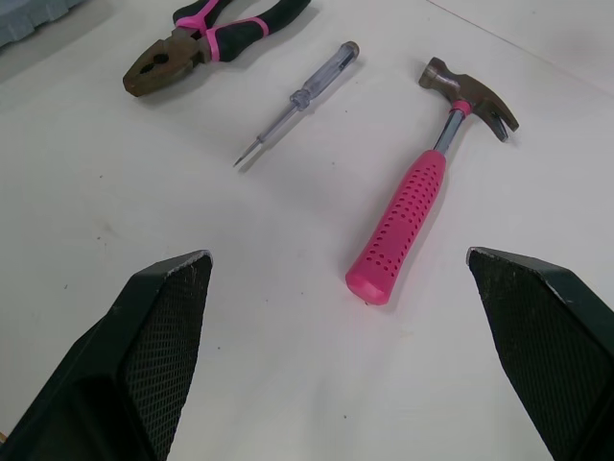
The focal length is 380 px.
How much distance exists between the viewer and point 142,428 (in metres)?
0.061

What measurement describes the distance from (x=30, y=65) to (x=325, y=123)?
18.0cm

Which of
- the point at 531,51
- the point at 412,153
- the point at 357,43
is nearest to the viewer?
the point at 412,153

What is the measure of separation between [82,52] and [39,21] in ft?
0.089

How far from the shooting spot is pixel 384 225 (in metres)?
0.201

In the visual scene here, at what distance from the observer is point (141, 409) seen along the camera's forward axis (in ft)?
0.200

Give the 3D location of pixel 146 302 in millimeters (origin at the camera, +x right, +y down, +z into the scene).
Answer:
(-29, 13, 67)

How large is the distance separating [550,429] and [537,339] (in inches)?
0.64

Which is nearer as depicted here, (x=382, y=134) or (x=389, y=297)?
(x=389, y=297)

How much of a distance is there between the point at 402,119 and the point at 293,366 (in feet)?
0.574

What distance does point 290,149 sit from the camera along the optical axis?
0.228 m

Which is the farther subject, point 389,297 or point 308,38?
point 308,38

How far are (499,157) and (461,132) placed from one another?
3.1 centimetres

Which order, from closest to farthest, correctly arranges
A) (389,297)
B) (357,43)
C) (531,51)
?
1. (389,297)
2. (357,43)
3. (531,51)

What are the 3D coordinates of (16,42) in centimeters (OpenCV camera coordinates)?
(-17.3, -11.2, 22.3)

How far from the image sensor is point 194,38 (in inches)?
9.37

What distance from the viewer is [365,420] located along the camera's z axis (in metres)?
0.170

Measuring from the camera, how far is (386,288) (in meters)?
0.185

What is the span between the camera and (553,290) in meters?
0.068

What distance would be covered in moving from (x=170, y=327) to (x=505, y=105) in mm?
263

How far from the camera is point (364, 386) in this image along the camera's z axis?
177 millimetres

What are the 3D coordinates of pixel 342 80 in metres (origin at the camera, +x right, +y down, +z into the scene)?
(0.024, -0.104, 0.259)

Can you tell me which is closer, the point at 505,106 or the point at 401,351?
the point at 401,351
